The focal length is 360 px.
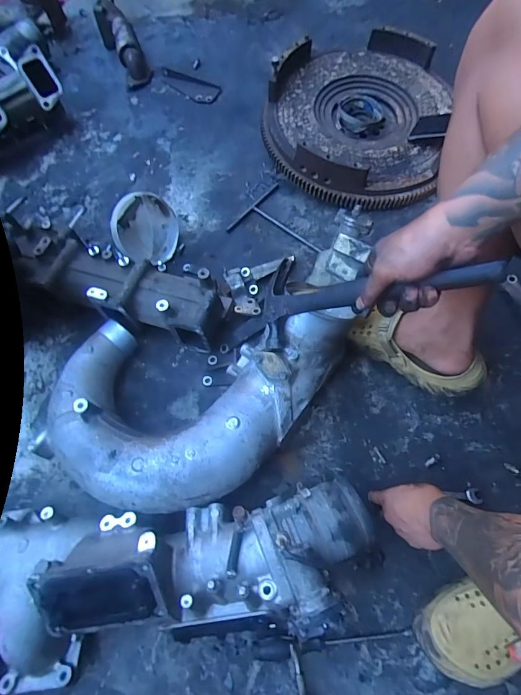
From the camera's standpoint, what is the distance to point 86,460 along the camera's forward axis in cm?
53.4

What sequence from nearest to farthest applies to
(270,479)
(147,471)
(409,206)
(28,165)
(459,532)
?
1. (459,532)
2. (147,471)
3. (270,479)
4. (409,206)
5. (28,165)

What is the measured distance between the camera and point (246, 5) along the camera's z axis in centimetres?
110.2

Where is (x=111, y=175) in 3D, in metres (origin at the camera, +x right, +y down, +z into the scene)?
(-0.365, -0.423, 0.895)

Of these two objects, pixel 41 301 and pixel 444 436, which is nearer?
pixel 444 436

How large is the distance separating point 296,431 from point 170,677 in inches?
16.50

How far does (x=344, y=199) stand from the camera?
80.4 cm

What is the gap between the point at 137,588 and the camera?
17.42 inches

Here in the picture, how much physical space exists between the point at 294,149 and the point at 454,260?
57.4 centimetres

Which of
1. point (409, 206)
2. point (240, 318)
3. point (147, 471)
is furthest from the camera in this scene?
point (409, 206)

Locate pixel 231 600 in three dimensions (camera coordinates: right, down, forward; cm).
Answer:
(-3.9, 34.2, 49.2)

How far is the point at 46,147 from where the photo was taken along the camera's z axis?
36.46 inches

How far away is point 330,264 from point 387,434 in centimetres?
32.5

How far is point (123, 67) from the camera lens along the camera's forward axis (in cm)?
97.7

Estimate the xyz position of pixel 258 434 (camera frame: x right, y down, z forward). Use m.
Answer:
(-0.003, 0.131, 0.553)

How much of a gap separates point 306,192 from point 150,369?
1.718ft

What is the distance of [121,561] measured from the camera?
443 mm

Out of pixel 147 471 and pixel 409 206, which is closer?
pixel 147 471

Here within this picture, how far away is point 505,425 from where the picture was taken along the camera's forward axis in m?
0.65

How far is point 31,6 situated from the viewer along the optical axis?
0.94 metres

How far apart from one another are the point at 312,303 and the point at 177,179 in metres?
0.60

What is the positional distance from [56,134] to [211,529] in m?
1.01

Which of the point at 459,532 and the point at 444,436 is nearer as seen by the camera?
the point at 459,532
